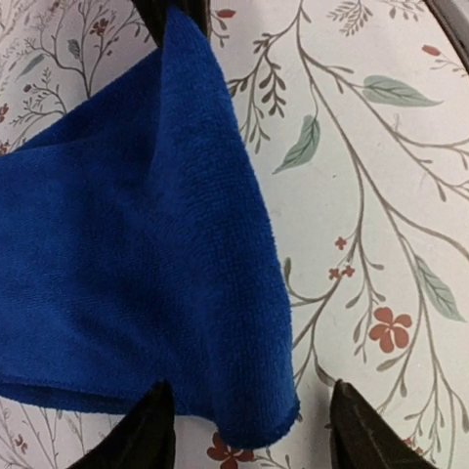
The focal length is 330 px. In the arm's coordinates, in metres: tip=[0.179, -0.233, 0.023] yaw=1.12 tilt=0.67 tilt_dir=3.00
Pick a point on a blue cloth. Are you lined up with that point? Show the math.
Blue cloth: pixel (111, 268)
Where the gripper would land, going straight down: (252, 398)
Offset right in the image: about -0.063 m
Offset up in the image: about 0.042 m
Image right, in the arm's axes = (cos(yaw), sin(yaw)) = (cos(1.12), sin(1.12)) = (0.436, 0.900)
Image up, in the arm's axes = (-sin(yaw), cos(yaw)) = (-0.900, 0.436)
Move = offset right * image right + offset up * image up = -0.063 * (0.436, 0.900) + 0.042 * (-0.900, 0.436) = (-0.065, -0.038) m
Target = tip + move = (0.179, -0.233) + (-0.065, -0.038) = (0.114, -0.271) m
Length of the move = sqrt((-0.065)^2 + (-0.038)^2) = 0.075 m
Lined up (within 0.02 m)? 0.075 >= 0.02, so no
